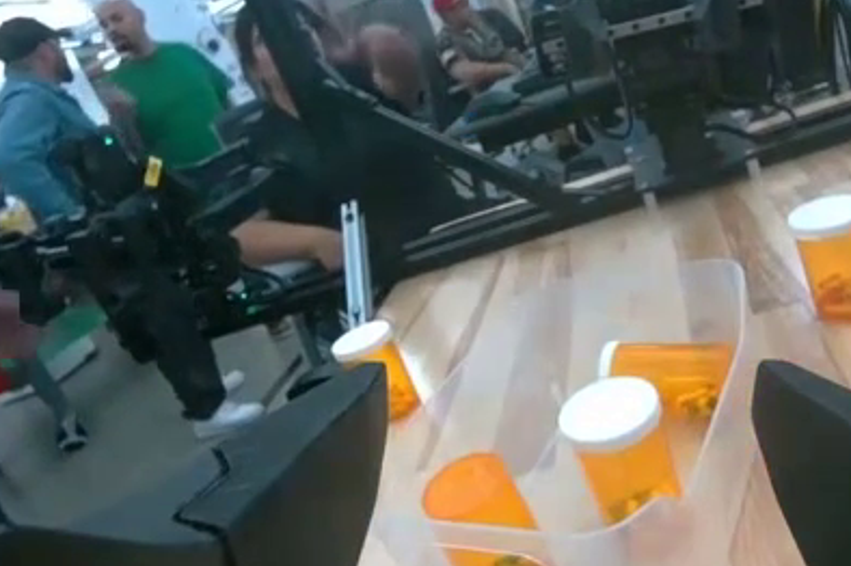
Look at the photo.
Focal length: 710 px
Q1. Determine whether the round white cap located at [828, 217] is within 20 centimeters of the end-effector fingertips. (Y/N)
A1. N

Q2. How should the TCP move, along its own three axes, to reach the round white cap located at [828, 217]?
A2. right by 17.4 centimeters, down by 5.8 centimeters, forward by 29.5 centimeters

